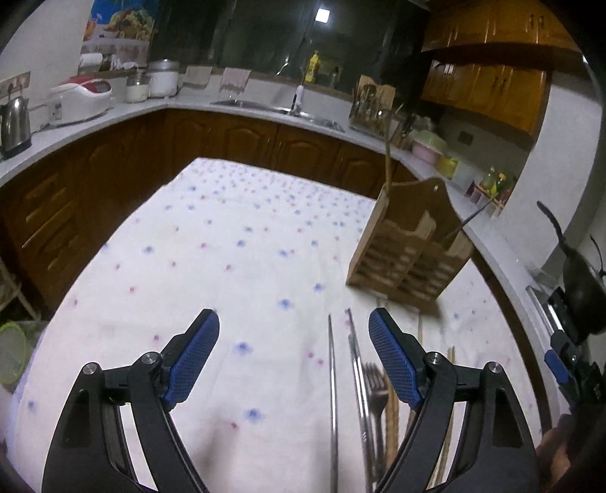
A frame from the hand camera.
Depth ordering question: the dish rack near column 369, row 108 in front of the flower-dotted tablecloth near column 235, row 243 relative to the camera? nope
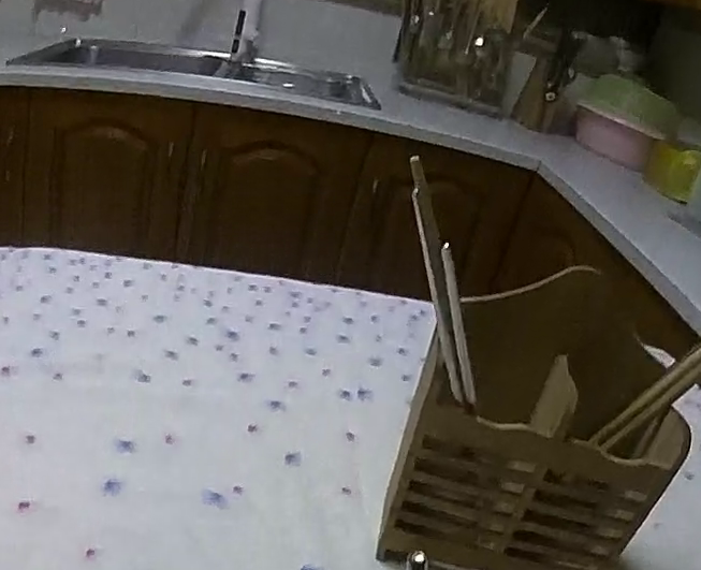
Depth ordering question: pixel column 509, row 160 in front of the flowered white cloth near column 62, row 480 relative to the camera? nope
